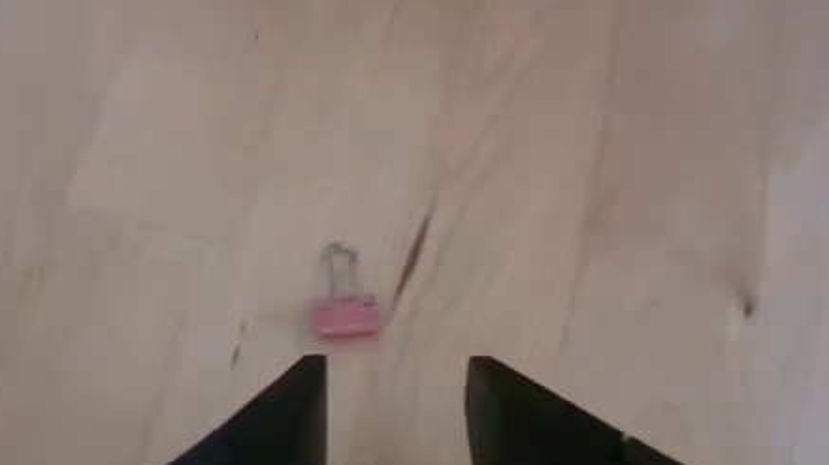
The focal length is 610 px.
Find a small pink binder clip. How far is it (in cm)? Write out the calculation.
Pixel: (345, 311)
Opposite edges: (346, 245), (346, 336)
Size in pixels = 336 - 245 = 91 px
Actual size ≈ 2.5 cm
Depth = focal length × actual size / size in pixels = 610 × 2.5 / 91 = 16.8 cm
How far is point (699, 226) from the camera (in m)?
0.168
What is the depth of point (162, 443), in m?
0.151
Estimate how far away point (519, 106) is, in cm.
17.8
